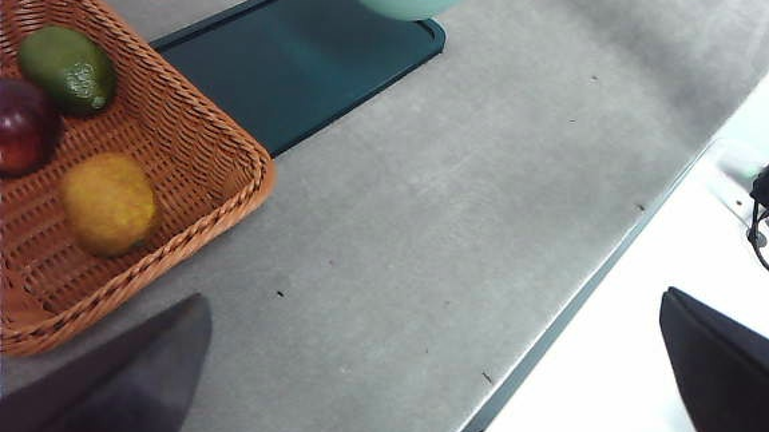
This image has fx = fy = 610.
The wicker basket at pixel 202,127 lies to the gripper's left.
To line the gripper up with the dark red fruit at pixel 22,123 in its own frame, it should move 28 cm left and 5 cm down.
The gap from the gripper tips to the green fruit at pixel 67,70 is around 43 cm.
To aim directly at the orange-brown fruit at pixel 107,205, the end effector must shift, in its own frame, down.
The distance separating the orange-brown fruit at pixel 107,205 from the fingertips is 35 cm.
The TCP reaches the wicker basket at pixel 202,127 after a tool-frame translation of 17 cm left, 6 cm down and 32 cm forward.
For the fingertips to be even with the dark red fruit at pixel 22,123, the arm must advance 29 cm.
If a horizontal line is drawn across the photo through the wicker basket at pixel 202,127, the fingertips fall below it.
